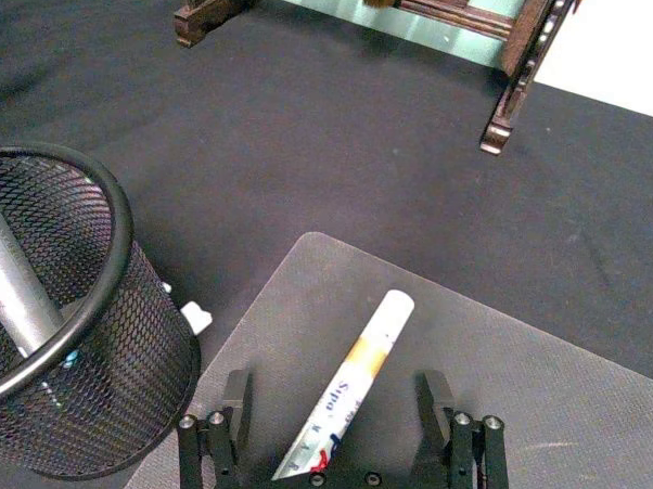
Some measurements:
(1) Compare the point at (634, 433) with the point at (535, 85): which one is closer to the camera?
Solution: The point at (634, 433).
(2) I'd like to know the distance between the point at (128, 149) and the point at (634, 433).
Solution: 30.6 centimetres.
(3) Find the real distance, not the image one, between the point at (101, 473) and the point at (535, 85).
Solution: 36.5 centimetres.
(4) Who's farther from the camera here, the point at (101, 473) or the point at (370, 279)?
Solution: The point at (370, 279).
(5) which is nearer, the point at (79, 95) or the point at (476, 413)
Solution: The point at (476, 413).
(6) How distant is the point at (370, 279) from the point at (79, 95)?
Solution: 24.7 centimetres.
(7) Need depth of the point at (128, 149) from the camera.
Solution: 27.0 centimetres.
